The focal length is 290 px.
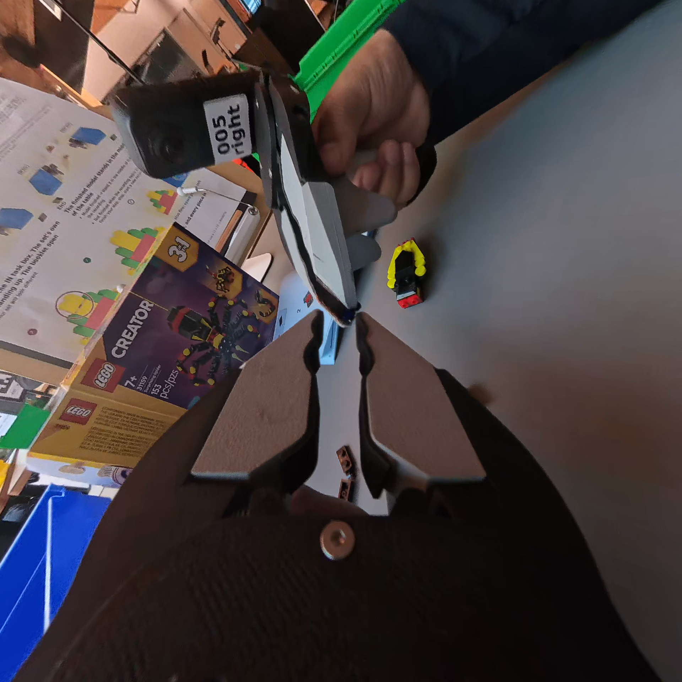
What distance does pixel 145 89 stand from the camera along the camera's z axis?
16.2 cm

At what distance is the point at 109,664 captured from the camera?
0.038m

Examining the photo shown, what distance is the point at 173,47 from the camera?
4899 mm

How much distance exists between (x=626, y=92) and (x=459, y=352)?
0.656ft

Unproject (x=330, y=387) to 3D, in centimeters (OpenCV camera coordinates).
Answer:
(-0.9, 3.8, 23.6)

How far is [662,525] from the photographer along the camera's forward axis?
0.100m

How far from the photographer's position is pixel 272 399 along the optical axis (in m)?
0.083

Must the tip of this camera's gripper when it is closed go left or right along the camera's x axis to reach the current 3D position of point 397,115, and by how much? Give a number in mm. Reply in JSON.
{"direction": "right", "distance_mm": 39}

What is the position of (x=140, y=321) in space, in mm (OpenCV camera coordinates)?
(-161, -16, 230)

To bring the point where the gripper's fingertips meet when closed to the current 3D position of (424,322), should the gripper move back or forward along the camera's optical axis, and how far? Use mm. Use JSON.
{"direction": "forward", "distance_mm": 53}

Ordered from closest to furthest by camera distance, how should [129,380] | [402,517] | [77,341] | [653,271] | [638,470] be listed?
[402,517]
[638,470]
[653,271]
[129,380]
[77,341]

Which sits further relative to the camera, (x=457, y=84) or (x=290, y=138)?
(x=457, y=84)

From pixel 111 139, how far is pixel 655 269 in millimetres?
520

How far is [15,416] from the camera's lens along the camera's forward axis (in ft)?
6.410

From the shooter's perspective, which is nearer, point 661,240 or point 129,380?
point 661,240

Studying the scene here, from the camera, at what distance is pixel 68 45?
408.2 cm

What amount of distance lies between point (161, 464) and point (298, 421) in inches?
1.28

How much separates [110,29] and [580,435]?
750.0 cm

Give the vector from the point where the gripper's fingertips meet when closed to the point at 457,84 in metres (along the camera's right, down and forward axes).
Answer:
(0.084, -0.169, 0.053)

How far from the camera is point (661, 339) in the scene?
121 mm

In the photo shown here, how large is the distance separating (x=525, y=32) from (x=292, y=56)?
3150mm

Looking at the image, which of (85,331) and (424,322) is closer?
(424,322)

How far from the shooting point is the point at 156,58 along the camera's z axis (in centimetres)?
473.6

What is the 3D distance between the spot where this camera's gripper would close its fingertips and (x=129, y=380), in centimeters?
18.3

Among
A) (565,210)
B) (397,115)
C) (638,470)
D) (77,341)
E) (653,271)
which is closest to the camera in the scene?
(638,470)

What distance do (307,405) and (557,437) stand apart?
12.0cm

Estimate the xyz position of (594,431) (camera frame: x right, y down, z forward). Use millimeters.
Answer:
(108, 38, 122)
